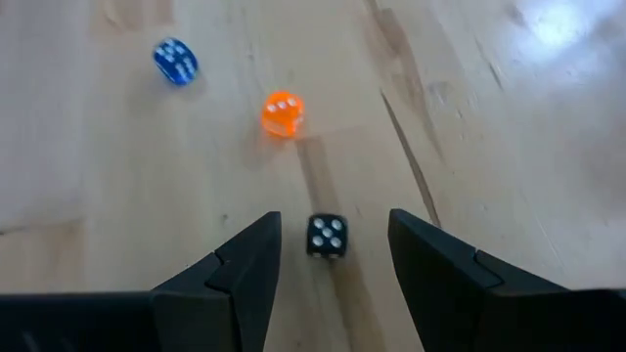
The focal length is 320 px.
1. For my lab report, what is the width of the orange die at (282, 113)? Report lengths in centimetres. Tell me briefly.
The orange die at (282, 113) has a width of 1.7 cm.
2. Give me the direct distance from the orange die at (282, 113) to the blue die at (175, 60). Report lengths in centimetres. Answer in a sentence.
distance from the orange die at (282, 113) to the blue die at (175, 60) is roughly 5.4 cm
3. Give me the depth of the orange die at (282, 113). Report lengths in centimetres. Answer in a sentence.
The orange die at (282, 113) has a depth from the camera of 12.7 cm.
4. Which is farther from the spot the photo was taken from, the blue die at (175, 60) or the black die at (326, 236)? Answer in a sentence.
Between the blue die at (175, 60) and the black die at (326, 236), the object deeper in the scene is the blue die.
